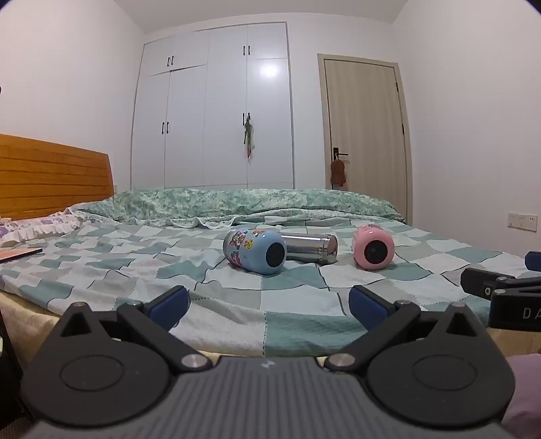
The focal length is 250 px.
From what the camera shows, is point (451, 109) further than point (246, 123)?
No

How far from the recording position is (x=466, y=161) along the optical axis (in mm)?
1421

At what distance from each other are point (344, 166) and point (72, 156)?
233.0cm

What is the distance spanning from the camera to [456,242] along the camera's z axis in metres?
0.516

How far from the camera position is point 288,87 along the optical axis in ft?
7.289

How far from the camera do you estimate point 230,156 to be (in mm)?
2316

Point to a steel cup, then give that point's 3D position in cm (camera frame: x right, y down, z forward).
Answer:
[309, 248], at (8.1, 4.7, 50.2)

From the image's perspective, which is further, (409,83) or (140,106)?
(140,106)

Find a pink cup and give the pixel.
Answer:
[373,247]

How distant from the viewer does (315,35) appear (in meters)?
2.138

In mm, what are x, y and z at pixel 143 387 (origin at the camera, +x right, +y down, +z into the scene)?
(-30, 39, 46)

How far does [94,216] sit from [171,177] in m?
1.314

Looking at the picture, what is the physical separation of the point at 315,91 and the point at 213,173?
1.295 metres

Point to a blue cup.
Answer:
(254, 251)

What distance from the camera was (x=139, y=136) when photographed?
233.3 centimetres

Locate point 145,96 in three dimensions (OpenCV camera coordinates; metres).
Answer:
(-1.364, -1.411, 2.280)

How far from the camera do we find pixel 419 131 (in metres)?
2.049

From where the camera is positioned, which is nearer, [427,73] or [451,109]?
[451,109]

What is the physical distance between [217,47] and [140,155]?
1.437 meters

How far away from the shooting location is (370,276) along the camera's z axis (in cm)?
38.5
